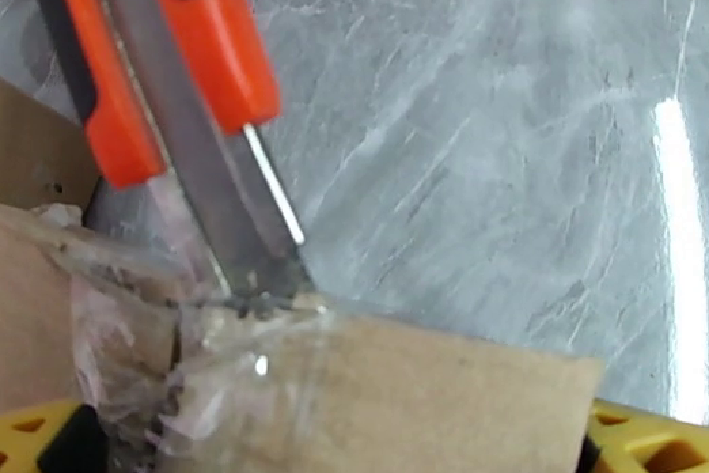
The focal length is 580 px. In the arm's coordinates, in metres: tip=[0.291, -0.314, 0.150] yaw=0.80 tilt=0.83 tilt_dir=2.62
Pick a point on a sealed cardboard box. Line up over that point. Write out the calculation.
Sealed cardboard box: at (387, 434)
Going straight down, the gripper lands at: (335, 433)
Gap right in the picture ~ 0.012 m
Gap up in the picture ~ 0.003 m
Picture right, in the arm's axes = (cos(yaw), sin(yaw)) = (cos(0.80), sin(0.80)) = (0.697, 0.717)
Picture up, in the arm's axes = (-sin(yaw), cos(yaw)) = (-0.717, 0.697)
Move = gap right * picture right + gap up * picture up = 0.012 * (0.697, 0.717) + 0.003 * (-0.717, 0.697) = (0.006, 0.011) m
Target = tip + move = (0.291, -0.314) + (0.006, 0.011) = (0.297, -0.303) m
Length of the move = sqrt(0.006**2 + 0.011**2) = 0.013 m
Lined up before moving (within 0.02 m)? 0.013 < 0.02, so yes
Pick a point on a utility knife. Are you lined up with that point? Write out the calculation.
Utility knife: at (177, 52)
Going straight down, the gripper lands at: (335, 433)
Gap right in the picture ~ -0.015 m
Gap up in the picture ~ 0.056 m
Picture right, in the arm's axes = (cos(yaw), sin(yaw)) = (cos(0.80), sin(0.80)) = (0.697, 0.717)
Picture up, in the arm's axes = (-sin(yaw), cos(yaw)) = (-0.717, 0.697)
Move = gap right * picture right + gap up * picture up = -0.015 * (0.697, 0.717) + 0.056 * (-0.717, 0.697) = (-0.051, 0.028) m
Target = tip + move = (0.291, -0.314) + (-0.051, 0.028) = (0.240, -0.286) m
Length of the move = sqrt((-0.051)**2 + 0.028**2) = 0.058 m
Lined up (within 0.02 m)? 0.058 >= 0.02, so no
